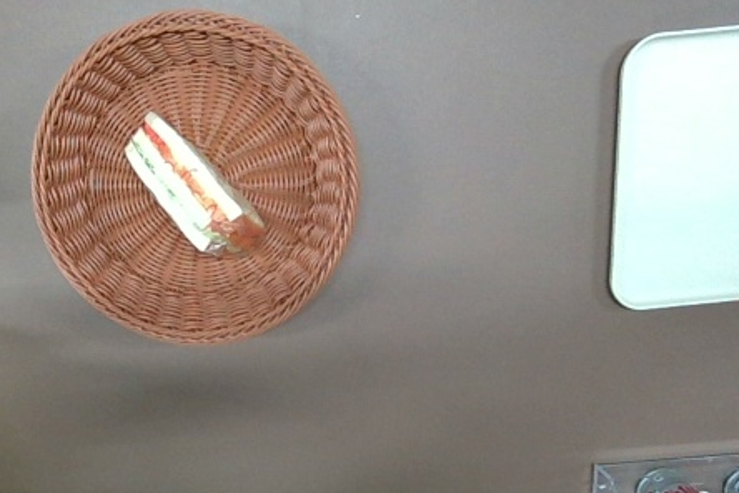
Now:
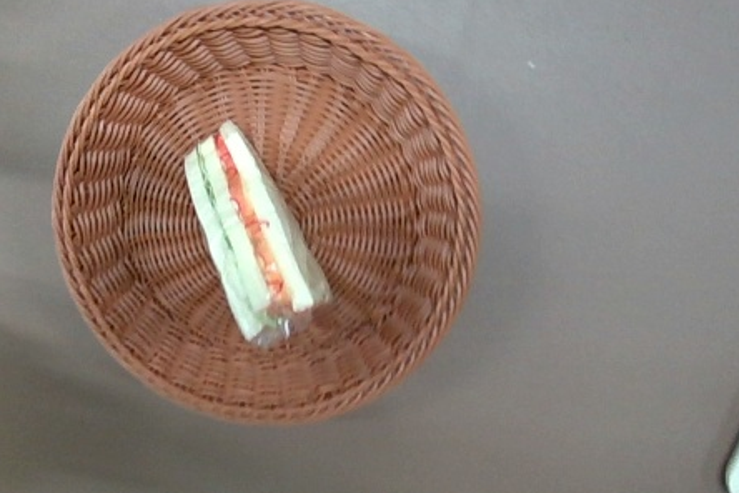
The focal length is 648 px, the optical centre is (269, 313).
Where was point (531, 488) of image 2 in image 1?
[468, 344]
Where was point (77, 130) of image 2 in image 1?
[40, 147]
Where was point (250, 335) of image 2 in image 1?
[203, 250]
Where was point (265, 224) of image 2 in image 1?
[194, 170]
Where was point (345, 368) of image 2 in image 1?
[290, 278]
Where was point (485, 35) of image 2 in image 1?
[317, 4]
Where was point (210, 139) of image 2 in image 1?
[140, 129]
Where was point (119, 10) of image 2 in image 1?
[49, 57]
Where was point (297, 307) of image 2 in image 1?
[231, 217]
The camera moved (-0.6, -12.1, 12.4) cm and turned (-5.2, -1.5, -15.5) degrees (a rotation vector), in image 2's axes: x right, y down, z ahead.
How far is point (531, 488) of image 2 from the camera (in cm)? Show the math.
Match in image 1: (468, 344)
Lens distortion: small
Without the rotation = (468, 344) rotated by (5.2, 1.5, 15.5) degrees = (478, 340)
Disparity in y = 340 - 488 = -148 px
Pixels from centre = 340 - 313 = 27 px
Depth = (focal length * move down - pixels from centre * move ahead) / disparity = (648 * (-12.1) - 27 * 12.4) / (-148) = (-7840.8 - 334.8) / (-148) = -8175.6 / (-148) = 55.2 cm
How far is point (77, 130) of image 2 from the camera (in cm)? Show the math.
Match in image 1: (40, 147)
Lens distortion: small
Without the rotation = (40, 147) rotated by (5.2, 1.5, 15.5) degrees = (113, 30)
Disparity in y = 30 - 130 = -100 px
Pixels from centre = 30 - 313 = -283 px
Depth = (focal length * move down - pixels from centre * move ahead) / disparity = (648 * (-12.1) - (-283) * 12.4) / (-100) = (-7840.8 - (-3509.2)) / (-100) = -4331.6 / (-100) = 43.3 cm
